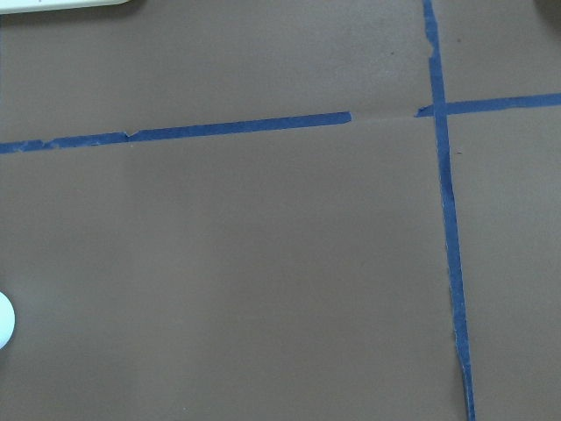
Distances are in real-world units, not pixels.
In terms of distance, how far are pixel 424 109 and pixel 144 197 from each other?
24.8cm

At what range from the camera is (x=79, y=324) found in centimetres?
34.5

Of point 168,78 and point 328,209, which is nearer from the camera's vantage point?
point 328,209

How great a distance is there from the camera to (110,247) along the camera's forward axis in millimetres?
349

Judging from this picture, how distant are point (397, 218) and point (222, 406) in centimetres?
20.7

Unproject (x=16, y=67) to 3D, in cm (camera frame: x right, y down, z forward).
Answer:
(-24.6, -13.1, 37.4)

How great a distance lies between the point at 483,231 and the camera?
320 mm

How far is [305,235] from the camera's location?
33.4cm

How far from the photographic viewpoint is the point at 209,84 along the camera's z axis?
35.4cm

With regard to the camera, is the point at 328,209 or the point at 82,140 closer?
the point at 328,209

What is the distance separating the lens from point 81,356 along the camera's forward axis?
34.2 cm

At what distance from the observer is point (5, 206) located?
0.361 metres

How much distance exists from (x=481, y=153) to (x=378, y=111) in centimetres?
8.9

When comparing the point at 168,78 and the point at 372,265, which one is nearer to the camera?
the point at 372,265

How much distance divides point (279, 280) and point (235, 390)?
9.5 cm

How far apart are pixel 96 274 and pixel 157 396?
0.114m

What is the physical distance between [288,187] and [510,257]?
183 mm

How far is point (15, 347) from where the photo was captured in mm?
348

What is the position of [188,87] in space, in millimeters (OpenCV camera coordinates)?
(-82, -107, 356)

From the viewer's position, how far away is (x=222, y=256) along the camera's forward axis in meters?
0.339

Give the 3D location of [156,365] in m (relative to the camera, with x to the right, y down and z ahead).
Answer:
(-0.104, 0.129, 0.335)
